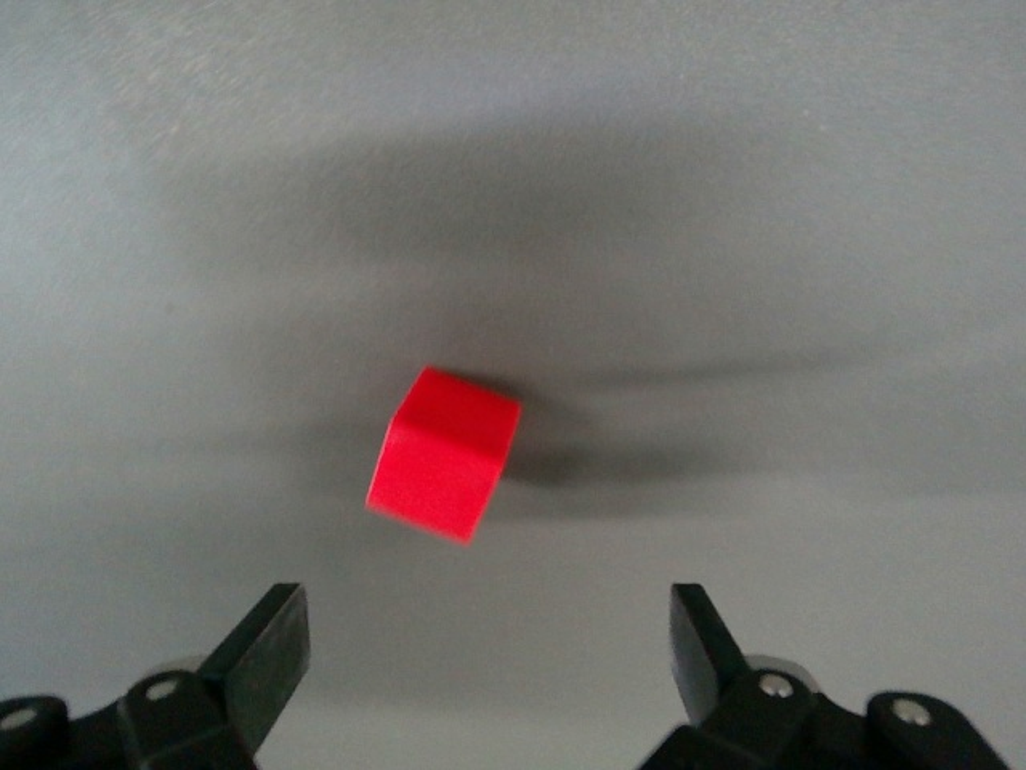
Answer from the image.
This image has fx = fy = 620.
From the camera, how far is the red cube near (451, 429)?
The camera is 18.5 cm from the red cube near (451, 429).
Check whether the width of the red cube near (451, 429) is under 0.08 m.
Yep.
